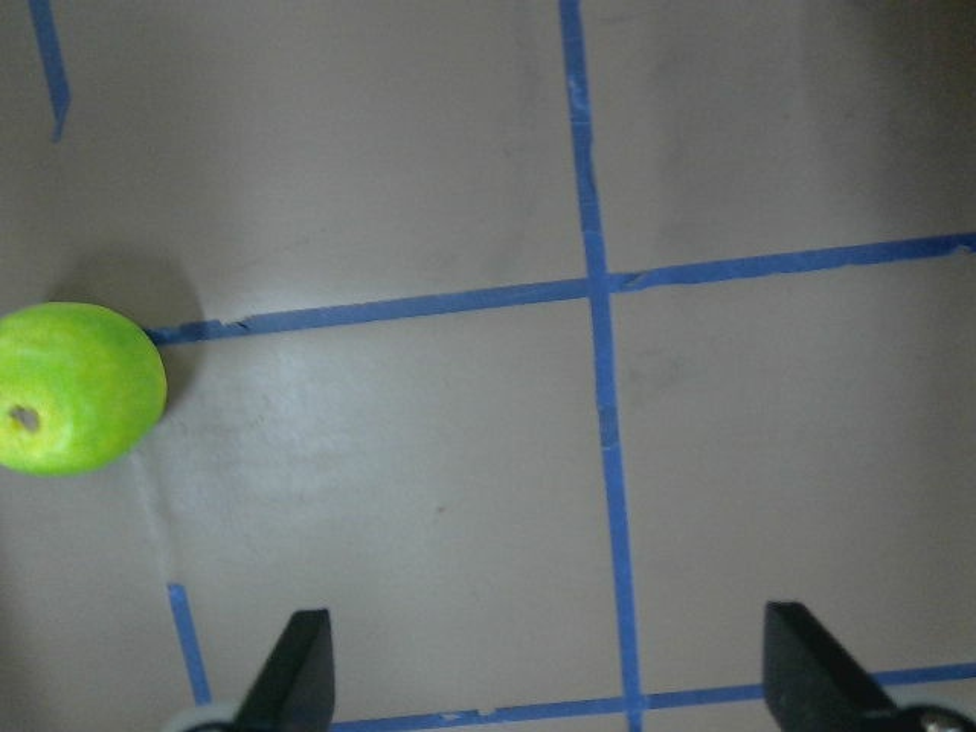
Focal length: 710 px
**How far must I push the gripper forward so the fingertips line up with the lime green apple at (83, 380)?**
Roughly 0.152 metres.

**The lime green apple at (83, 380) - right of the hand or not? (yes/no)**
No

**you need to point at the lime green apple at (83, 380) - up or down in your camera picture?**
It has to go up to point at the lime green apple at (83, 380).

